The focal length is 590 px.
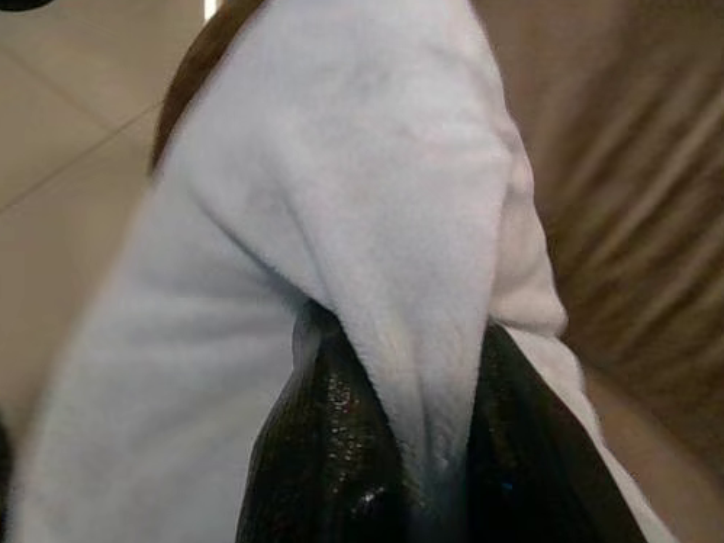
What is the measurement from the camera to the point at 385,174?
90mm

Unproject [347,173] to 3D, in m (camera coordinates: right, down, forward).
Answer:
(-0.002, -0.015, 0.092)

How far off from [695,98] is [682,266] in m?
0.131

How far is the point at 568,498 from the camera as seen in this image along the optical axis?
0.061m

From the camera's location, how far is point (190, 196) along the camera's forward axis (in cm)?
12.2

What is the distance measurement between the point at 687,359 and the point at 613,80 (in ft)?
0.806

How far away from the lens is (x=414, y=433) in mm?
67

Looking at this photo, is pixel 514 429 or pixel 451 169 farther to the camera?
pixel 451 169

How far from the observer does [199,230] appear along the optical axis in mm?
117

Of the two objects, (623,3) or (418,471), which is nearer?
(418,471)

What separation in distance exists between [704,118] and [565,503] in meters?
0.457

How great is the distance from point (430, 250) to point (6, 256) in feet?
3.230

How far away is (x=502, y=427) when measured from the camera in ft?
0.213

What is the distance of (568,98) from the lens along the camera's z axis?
0.446 metres

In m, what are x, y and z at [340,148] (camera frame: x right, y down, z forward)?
(-0.004, -0.020, 0.098)

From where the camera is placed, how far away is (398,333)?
0.231ft

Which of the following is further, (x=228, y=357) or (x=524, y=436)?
(x=228, y=357)

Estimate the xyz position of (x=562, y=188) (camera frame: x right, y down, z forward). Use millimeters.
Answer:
(163, -68, 482)

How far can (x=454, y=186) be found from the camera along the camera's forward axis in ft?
0.294

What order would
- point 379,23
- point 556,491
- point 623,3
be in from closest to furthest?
point 556,491 → point 379,23 → point 623,3

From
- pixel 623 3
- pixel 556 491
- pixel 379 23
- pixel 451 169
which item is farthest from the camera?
pixel 623 3

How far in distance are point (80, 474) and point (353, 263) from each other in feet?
0.290

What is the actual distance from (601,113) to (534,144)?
5.3cm
